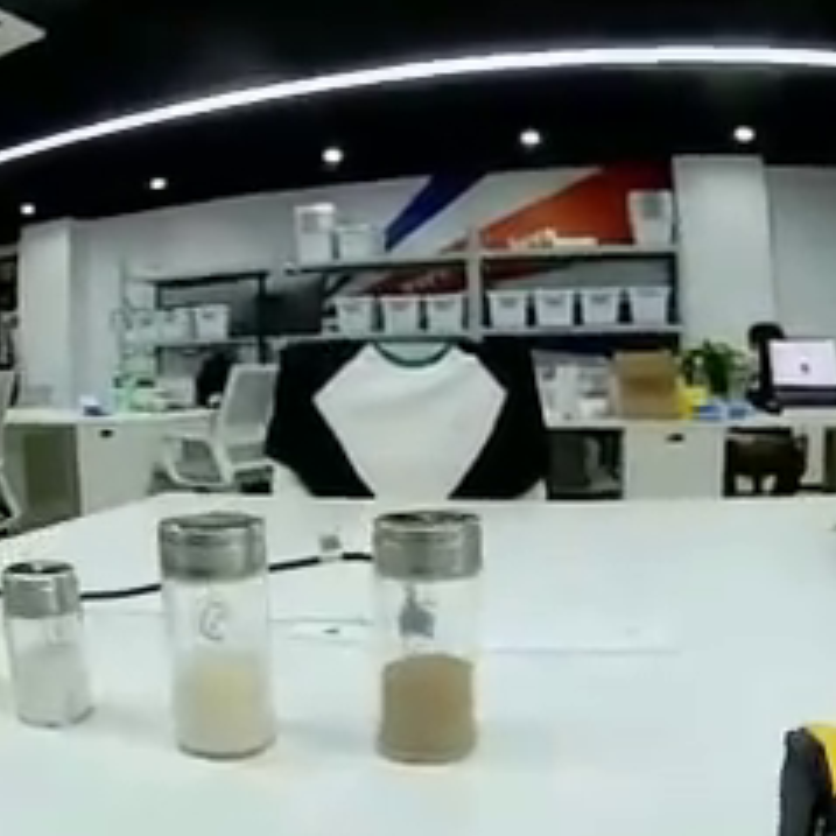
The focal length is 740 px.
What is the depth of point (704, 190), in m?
4.705
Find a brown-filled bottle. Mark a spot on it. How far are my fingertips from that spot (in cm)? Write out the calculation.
Where the fingertips would meet: pixel (433, 704), depth ≈ 12.8 cm
Brown-filled bottle: pixel (428, 634), depth ≈ 33.5 cm
Forward = object depth - fingertip depth = 33.5 - 12.8 = 20.7 cm
Right of the fingertips ≈ 1.5 cm
Down from the fingertips ≈ 5.3 cm
Total distance = √(forward² + right² + down²) = √(20.7² + 1.5² + 5.3²) = 21.4 cm
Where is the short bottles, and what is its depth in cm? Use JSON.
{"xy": [47, 641], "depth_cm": 35.5}
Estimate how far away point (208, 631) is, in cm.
33.4
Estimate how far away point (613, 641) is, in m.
0.487
